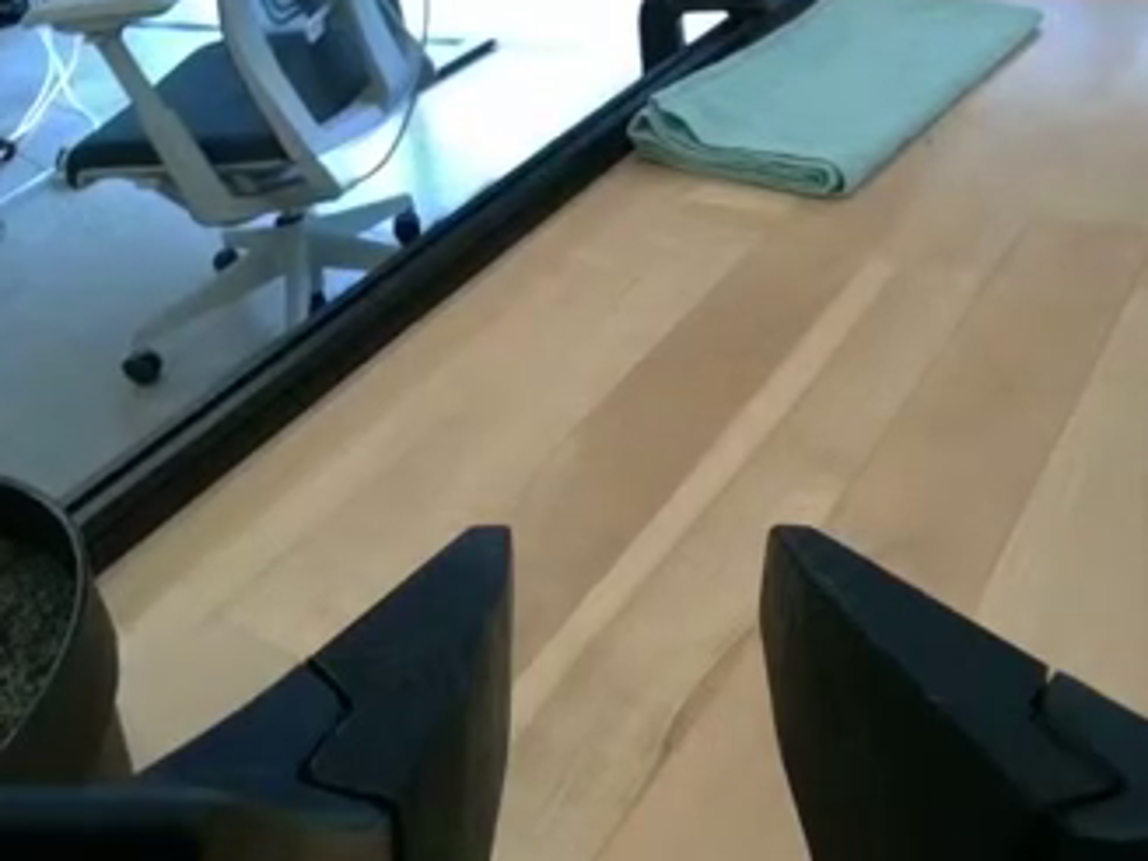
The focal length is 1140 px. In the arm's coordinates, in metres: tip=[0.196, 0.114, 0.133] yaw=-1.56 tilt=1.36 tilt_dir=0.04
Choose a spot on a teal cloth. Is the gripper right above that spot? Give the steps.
Teal cloth: at (799, 113)
Where the gripper would land: below the image
Offset right in the image ≈ 0.091 m
Offset up in the image ≈ 0.424 m
Image right, in the arm's axes = (cos(yaw), sin(yaw)) = (cos(-1.56), sin(-1.56)) = (0.011, -1.000)
Image up, in the arm's axes = (-sin(yaw), cos(yaw)) = (1.000, 0.011)
Move = offset right × image right + offset up × image up = 0.091 × (0.011, -1.000) + 0.424 × (1.000, 0.011) = (0.425, -0.086) m
Goal = tip + move = (0.196, 0.114) + (0.425, -0.086) = (0.621, 0.028) m
Length of the move = √(0.425² + (-0.086)²) = 0.434 m
Lined up (within 0.02 m)? 0.434 ≥ 0.02, so no
